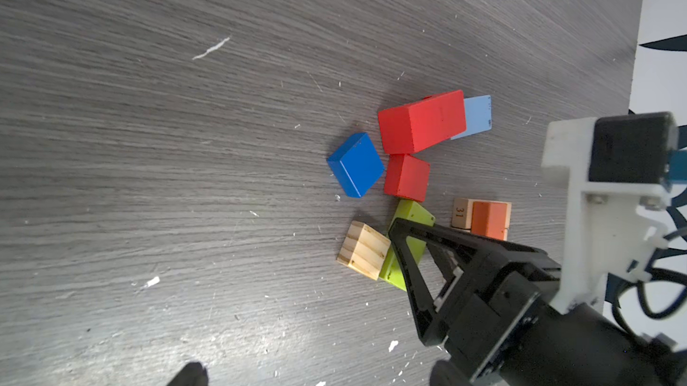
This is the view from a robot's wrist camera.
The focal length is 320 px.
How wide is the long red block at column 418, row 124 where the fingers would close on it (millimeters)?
about 30 millimeters
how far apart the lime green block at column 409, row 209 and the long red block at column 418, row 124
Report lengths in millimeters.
about 58 millimeters
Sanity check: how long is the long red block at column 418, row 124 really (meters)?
about 0.065 meters
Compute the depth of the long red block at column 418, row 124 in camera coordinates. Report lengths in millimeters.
about 213 millimeters
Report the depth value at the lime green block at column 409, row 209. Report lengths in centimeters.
about 23.4 centimeters
